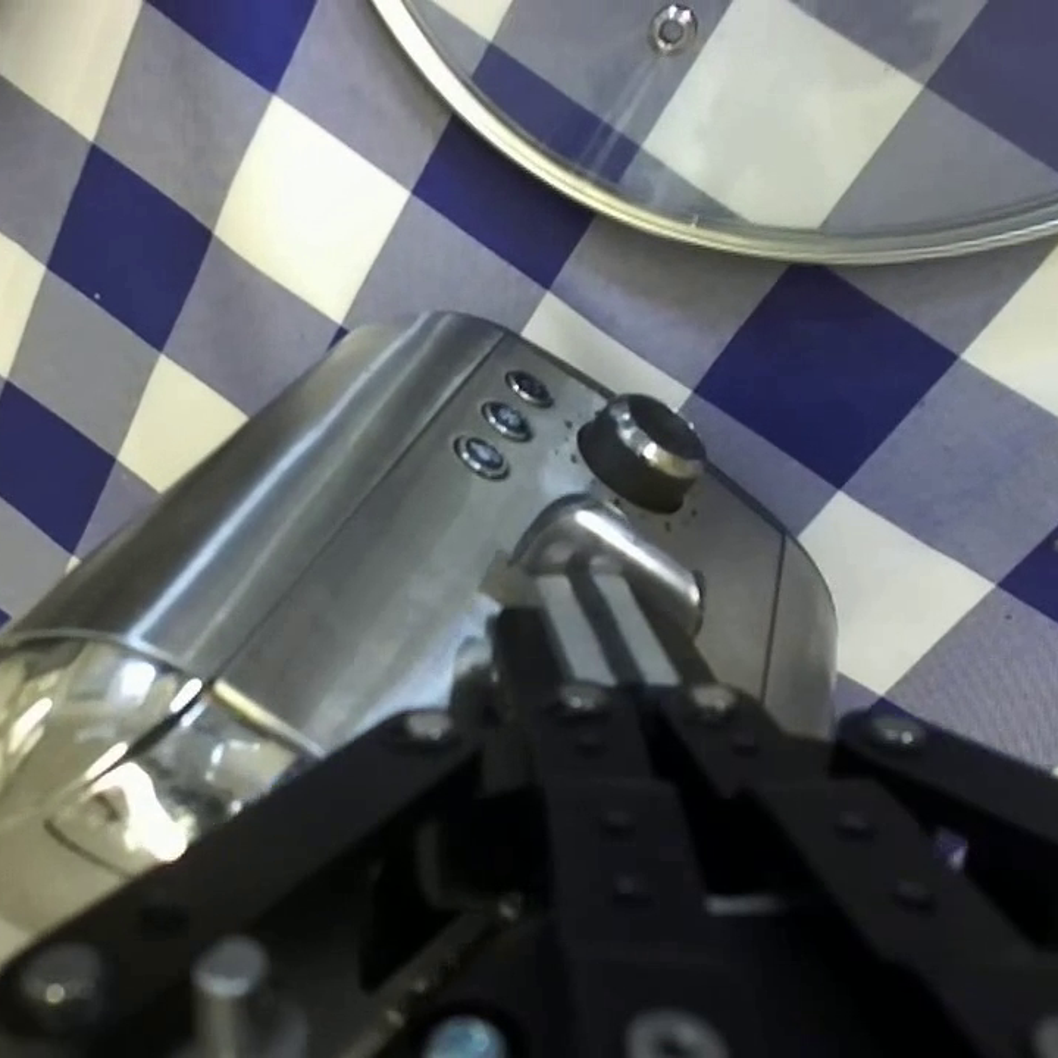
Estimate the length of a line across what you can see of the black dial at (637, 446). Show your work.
Real size ≈ 2.6 cm
Endpoints: (598, 413), (690, 491)
Size in the image = √((690 − 598)² + (491 − 413)²) = 121 px
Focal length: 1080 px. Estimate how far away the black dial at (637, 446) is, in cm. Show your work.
Distance = focal length × real size / size in the image = 1080 × 2.6 / 121 = 23.2 cm
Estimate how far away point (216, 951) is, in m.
0.09
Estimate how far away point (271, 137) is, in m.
0.29
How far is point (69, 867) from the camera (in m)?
0.15
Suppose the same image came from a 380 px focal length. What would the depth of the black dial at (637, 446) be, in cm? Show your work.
Distance = focal length × real size / size in the image = 380 × 2.6 / 121 = 8.2 cm
